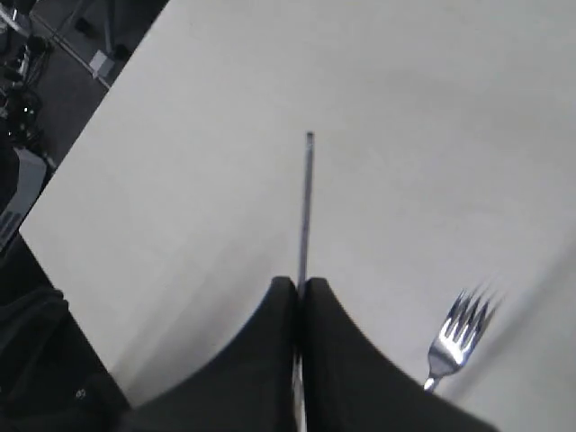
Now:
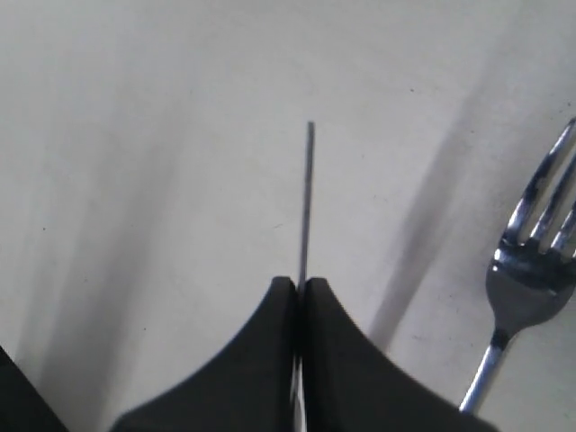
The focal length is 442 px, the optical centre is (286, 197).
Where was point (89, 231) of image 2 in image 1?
[201, 291]
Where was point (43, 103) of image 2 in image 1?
[189, 209]
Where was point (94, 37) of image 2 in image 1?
[237, 183]
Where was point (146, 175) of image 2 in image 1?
[250, 265]
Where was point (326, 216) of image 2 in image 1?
[354, 307]
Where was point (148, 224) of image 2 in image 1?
[245, 294]
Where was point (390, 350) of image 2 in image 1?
hidden
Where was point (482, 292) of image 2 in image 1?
[427, 357]
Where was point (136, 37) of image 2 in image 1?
[264, 190]
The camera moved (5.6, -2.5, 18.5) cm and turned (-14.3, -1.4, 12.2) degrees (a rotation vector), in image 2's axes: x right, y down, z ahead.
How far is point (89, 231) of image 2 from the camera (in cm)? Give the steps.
Match in image 1: (201, 291)
Lens distortion: small
Corrected for the turn = (201, 291) rotated by (14.3, 1.4, -12.2) degrees = (224, 194)
Disparity in x = 224 - 89 = 135 px
Pixels from centre = 224 - 286 = -62 px
Depth = (focal length * move right - pixels from centre * move ahead) / disparity = (442 * 5.6 - (-62) * 18.5) / 135 = (2475.2 - (-1147)) / 135 = 3622.2 / 135 = 26.8 cm
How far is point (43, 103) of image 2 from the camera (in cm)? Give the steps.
Match in image 1: (189, 209)
Lens distortion: small
Corrected for the turn = (189, 209) rotated by (14.3, 1.4, -12.2) degrees = (191, 118)
Disparity in x = 191 - 43 = 148 px
Pixels from centre = 191 - 286 = -95 px
Depth = (focal length * move right - pixels from centre * move ahead) / disparity = (442 * 5.6 - (-95) * 18.5) / 148 = (2475.2 - (-1757.5)) / 148 = 4232.7 / 148 = 28.6 cm
